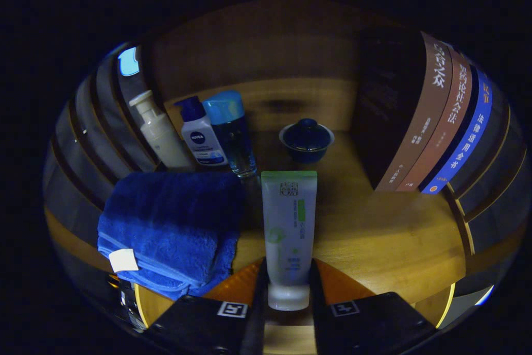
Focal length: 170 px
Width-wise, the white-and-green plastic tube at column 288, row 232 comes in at 3.3 centimetres.
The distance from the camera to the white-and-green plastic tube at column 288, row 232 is 10.7 centimetres.
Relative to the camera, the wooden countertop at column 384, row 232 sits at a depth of 17.7 centimetres.
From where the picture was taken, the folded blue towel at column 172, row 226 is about 12.8 centimetres away.
